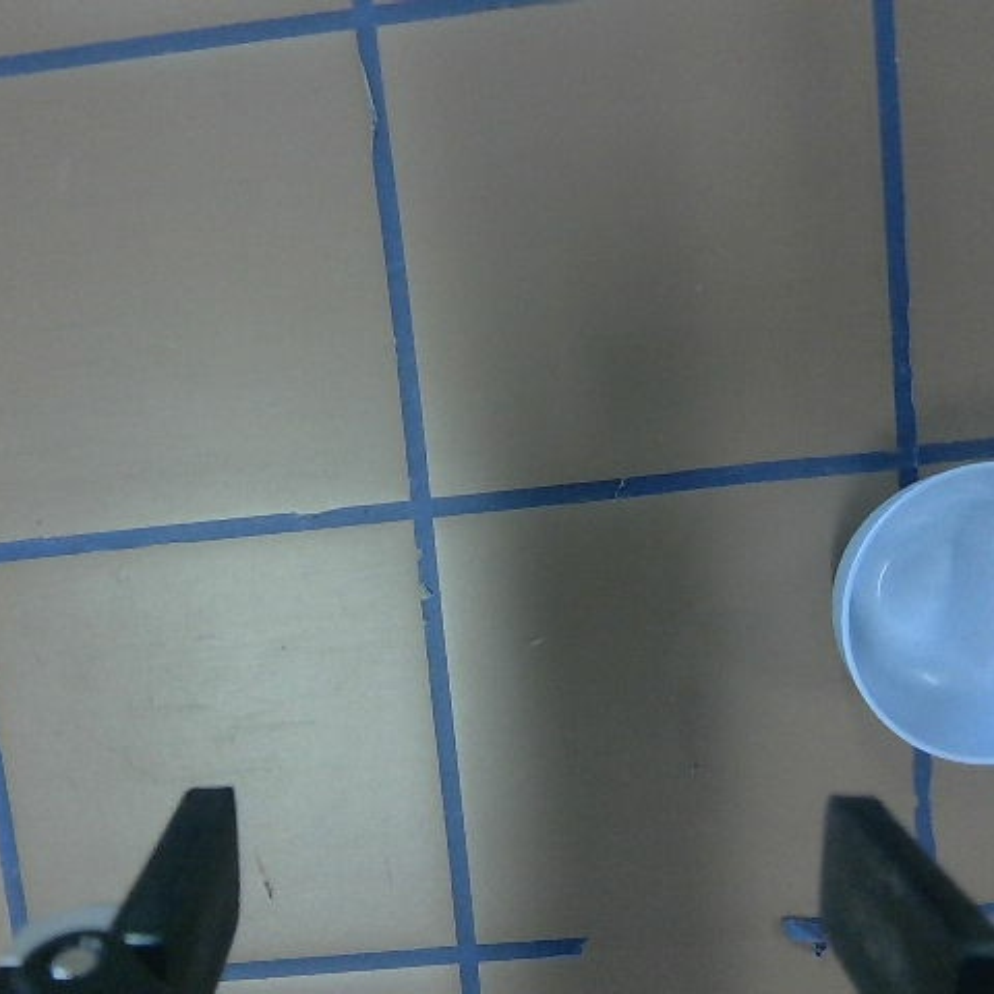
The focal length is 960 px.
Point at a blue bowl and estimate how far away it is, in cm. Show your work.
Position in the image: (955, 591)
Edge pixels: (954, 471), (954, 758)
Apparent size = 758 - 471 = 287 px
Real size ~ 13.3 cm
Distance from the camera = focal length * real size / apparent size = 960 * 13.3 / 287 = 44.5 cm
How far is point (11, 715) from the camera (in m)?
0.51
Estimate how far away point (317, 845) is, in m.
0.51
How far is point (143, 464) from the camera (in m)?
0.49
